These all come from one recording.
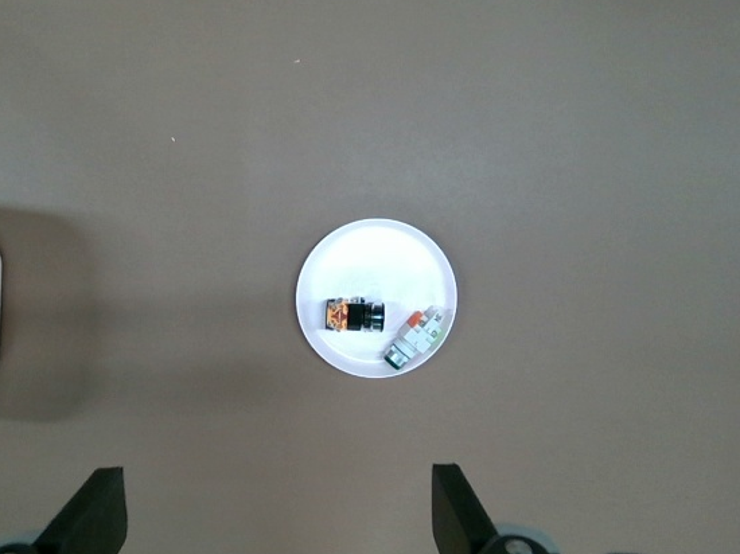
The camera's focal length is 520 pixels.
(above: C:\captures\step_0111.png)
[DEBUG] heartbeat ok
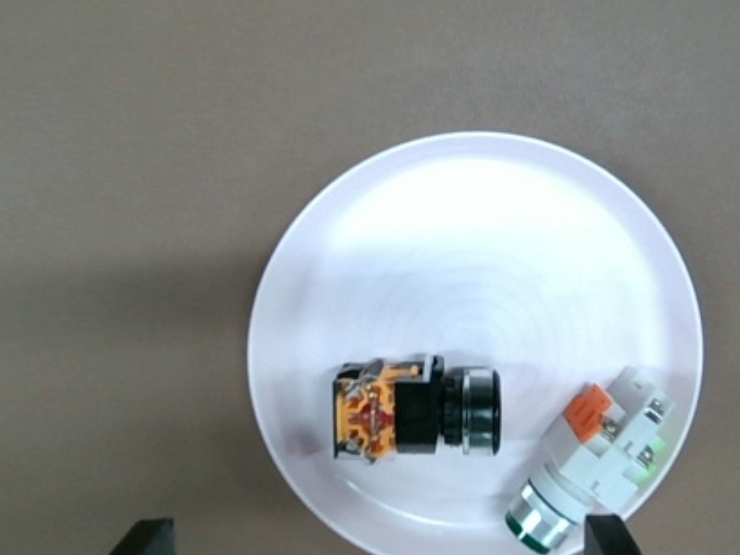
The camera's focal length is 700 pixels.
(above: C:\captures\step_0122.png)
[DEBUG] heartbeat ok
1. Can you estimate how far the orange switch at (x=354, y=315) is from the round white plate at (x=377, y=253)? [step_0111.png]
About 7.9 centimetres apart.
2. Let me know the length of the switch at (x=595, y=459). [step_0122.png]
8.4 centimetres, roughly.
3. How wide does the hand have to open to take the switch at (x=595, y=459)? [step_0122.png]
My estimate is 4.1 centimetres.
